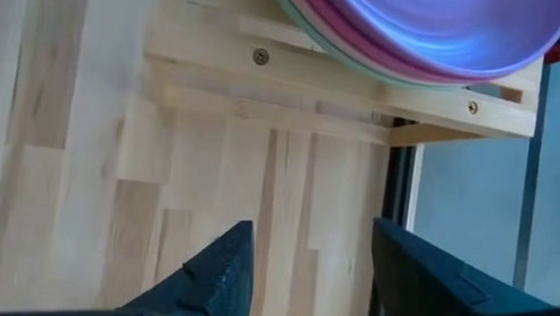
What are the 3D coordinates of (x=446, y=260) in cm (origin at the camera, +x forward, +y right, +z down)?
(7.7, 3.6, 2.2)

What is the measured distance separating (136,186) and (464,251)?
1.57 m

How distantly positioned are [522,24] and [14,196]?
14.81 inches

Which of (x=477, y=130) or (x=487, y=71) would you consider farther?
(x=477, y=130)

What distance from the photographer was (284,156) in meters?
0.37

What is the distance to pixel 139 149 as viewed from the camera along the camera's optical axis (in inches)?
13.02

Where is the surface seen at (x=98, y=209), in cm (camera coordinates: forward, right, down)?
(31.9, -16.0, 4.5)

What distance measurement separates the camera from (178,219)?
1.116ft

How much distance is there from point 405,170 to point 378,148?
3.8 cm

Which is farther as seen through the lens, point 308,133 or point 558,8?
point 308,133

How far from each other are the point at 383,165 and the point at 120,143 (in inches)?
10.76

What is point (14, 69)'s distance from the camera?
30.2cm

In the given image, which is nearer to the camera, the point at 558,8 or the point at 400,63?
the point at 400,63

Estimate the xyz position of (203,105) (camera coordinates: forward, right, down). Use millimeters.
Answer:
(346, -72, -49)

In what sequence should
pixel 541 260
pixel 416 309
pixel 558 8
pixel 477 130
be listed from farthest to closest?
pixel 541 260
pixel 477 130
pixel 558 8
pixel 416 309

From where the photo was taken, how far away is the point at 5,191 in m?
0.30

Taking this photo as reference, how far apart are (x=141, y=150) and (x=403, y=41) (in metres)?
0.26

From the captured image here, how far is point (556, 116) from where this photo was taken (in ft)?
5.69

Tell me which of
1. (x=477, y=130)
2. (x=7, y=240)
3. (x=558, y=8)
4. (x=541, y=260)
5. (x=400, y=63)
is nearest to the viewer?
(x=400, y=63)

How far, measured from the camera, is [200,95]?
0.34m

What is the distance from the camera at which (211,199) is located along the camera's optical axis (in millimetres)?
349

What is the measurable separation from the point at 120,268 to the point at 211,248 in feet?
0.93

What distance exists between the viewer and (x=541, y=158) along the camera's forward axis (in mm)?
1702
